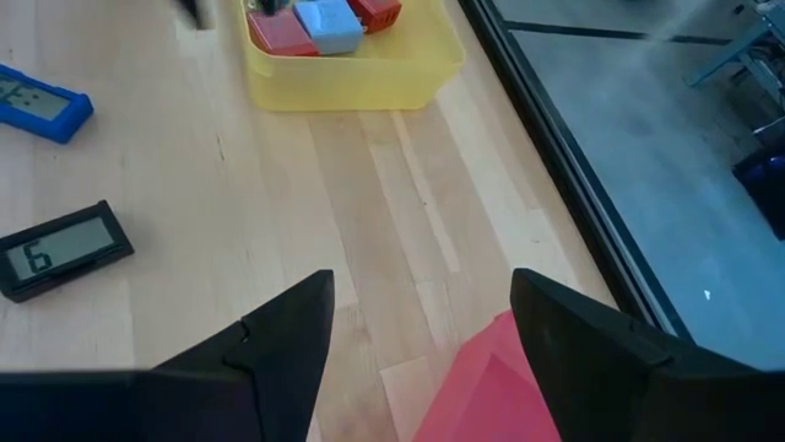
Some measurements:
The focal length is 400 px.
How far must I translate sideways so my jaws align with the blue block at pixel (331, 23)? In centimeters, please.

left by 6.6

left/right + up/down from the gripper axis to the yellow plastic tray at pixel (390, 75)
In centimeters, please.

left by 1.1, up by 5.1

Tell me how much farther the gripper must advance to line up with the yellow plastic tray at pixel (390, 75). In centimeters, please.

25.9

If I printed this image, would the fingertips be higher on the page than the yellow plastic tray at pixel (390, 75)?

No

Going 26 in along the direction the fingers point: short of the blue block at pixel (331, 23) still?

No

